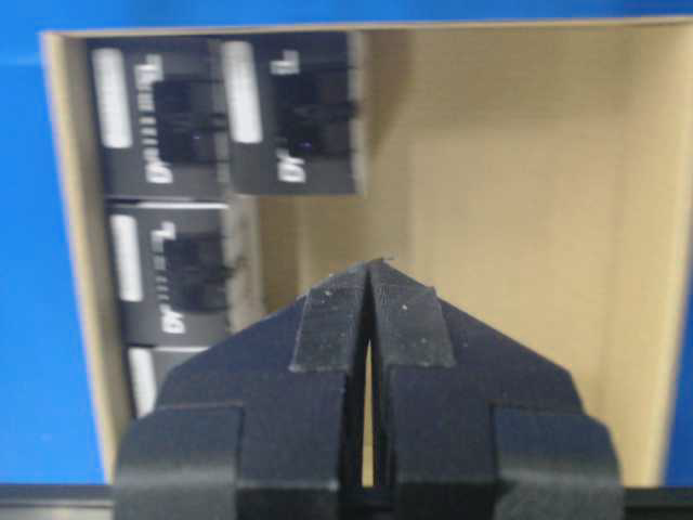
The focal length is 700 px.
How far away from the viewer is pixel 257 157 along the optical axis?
0.852ft

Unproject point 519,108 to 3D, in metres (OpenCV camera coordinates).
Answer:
(0.074, -0.068, 0.296)

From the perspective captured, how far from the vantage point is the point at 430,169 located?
1.010 ft

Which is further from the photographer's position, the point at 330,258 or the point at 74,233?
the point at 330,258

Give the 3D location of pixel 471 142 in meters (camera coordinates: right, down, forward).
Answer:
(0.055, -0.055, 0.302)

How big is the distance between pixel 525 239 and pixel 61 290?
8.79 inches

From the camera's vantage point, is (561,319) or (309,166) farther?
(561,319)

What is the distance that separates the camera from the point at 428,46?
0.291 meters

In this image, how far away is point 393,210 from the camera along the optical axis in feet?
1.035

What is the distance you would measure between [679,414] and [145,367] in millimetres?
245

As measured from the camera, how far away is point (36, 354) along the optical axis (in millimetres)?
359

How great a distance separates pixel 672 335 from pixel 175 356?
19.0 cm

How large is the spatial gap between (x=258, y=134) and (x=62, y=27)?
0.116m

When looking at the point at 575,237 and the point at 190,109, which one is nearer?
the point at 190,109

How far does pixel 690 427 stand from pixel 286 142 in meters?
0.234

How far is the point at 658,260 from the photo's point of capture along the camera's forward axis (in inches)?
10.16

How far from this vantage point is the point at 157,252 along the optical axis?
0.275m

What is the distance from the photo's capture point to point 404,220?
12.46 inches

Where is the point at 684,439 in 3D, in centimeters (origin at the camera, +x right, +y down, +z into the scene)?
(16.3, 8.1, 33.5)

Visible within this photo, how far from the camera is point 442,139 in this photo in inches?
11.93

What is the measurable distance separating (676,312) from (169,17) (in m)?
0.232
